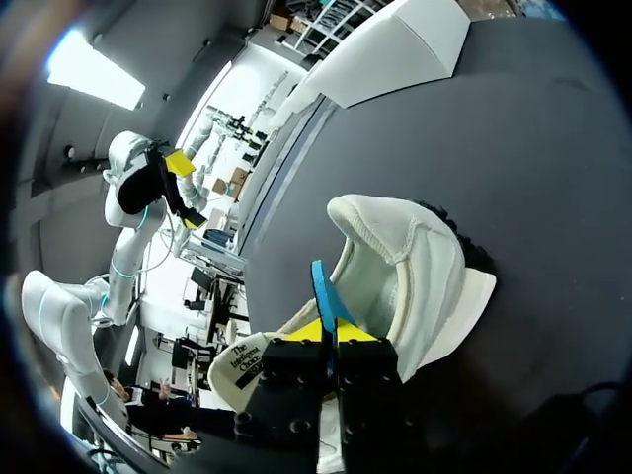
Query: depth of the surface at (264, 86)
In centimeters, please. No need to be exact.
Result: Around 337cm.
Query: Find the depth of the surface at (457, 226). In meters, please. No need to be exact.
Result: About 0.16m from the camera.
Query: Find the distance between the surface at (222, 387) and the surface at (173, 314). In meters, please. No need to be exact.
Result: Estimated: 6.17m.
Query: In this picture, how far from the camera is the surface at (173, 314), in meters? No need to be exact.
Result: It's 4.18m away.
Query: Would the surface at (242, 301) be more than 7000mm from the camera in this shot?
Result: no
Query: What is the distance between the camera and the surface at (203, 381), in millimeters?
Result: Roughly 3246mm.
